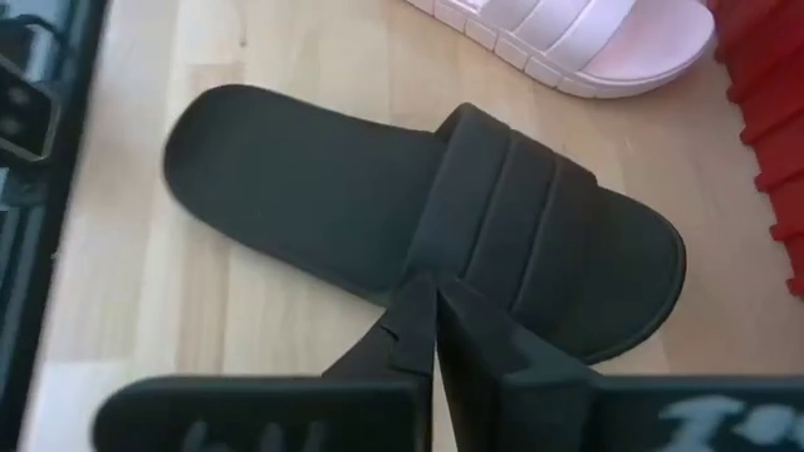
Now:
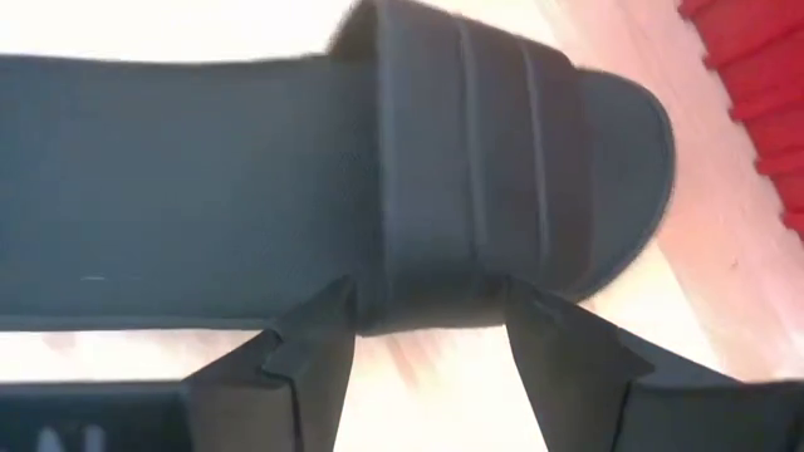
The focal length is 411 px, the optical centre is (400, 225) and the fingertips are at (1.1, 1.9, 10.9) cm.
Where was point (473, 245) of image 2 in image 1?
[465, 269]
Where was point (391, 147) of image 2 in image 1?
[436, 191]
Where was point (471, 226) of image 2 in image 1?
[469, 256]
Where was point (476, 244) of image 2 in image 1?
[468, 269]
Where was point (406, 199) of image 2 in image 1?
[433, 222]
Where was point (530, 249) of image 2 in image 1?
[510, 291]
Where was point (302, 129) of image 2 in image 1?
[400, 174]
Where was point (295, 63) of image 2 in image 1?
[409, 132]
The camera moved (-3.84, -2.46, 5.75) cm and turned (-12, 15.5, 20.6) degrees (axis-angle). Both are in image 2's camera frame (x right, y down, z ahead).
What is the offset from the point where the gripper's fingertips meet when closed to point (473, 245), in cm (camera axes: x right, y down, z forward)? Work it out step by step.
Same point in image 1: (465, 269)
Lens distortion: small
With the camera's turn undone = (465, 269) rotated by (12, -15.5, -20.6) degrees = (351, 178)
Shift in x = 351 − 473 = -122 px
Pixels from centre = 351 − 400 = -49 px
Depth = (focal length × move right − pixels from centre × move ahead) / shift = (411 × (-3.84) − (-49) × 5.75) / (-122) = (-1578.24 − (-281.75)) / (-122) = -1296.49 / (-122) = 10.6 cm
Right of the camera = (x − centre x) × depth / focal length = (473 − 400) × 10.6 / 411 = 1.9 cm
Down from the camera = (y − centre y) × depth / focal length = (245 − 225) × 10.6 / 411 = 0.5 cm
Offset = (right, down, depth) − fingertips = (1.9, 0.5, 10.6) − (1.1, 1.9, 10.9) = (0.8, -1.4, -0.3) cm
Is that point where the fingertips would close? maybe
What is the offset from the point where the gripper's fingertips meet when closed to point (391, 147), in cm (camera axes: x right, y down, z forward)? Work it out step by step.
Same point in image 1: (436, 191)
Lens distortion: small
With the camera's turn undone = (436, 191) rotated by (12, -15.5, -20.6) degrees = (294, 111)
Shift in x = 294 − 391 = -97 px
Pixels from centre = 294 − 400 = -106 px
Depth = (focal length × move right − pixels from centre × move ahead) / shift = (411 × (-3.84) − (-106) × 5.75) / (-97) = (-1578.24 − (-609.5)) / (-97) = -968.74 / (-97) = 10.0 cm
Right of the camera = (x − centre x) × depth / focal length = (391 − 400) × 10.0 / 411 = -0.2 cm
Down from the camera = (y − centre y) × depth / focal length = (147 − 225) × 10.0 / 411 = -1.9 cm
Offset = (right, down, depth) − fingertips = (-0.2, -1.9, 10.0) − (1.1, 1.9, 10.9) = (-1.3, -3.8, -0.9) cm
Is that point where the fingertips would close? no
